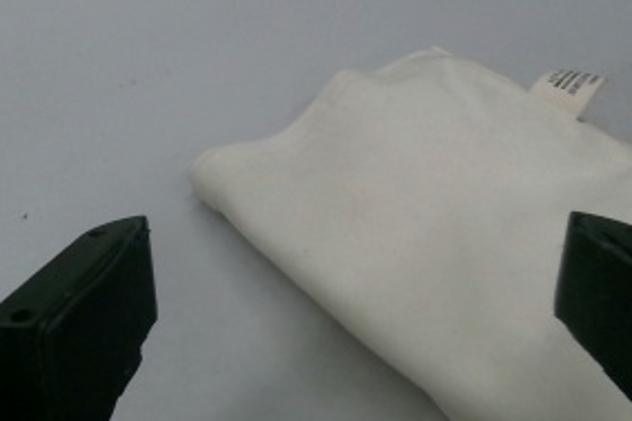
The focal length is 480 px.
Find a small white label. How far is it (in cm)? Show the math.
Pixel: (566, 87)
Endpoints: (546, 74), (591, 98)
Size in the image = sqrt((591 - 546)^2 + (98 - 74)^2) = 51 px
Real size: about 2.0 cm
Depth = focal length * real size / size in the image = 480 * 2.0 / 51 = 18.8 cm
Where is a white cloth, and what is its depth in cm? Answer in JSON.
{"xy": [408, 194], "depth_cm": 16.1}
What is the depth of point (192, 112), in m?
0.225
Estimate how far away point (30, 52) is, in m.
0.254
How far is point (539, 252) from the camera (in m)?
0.142
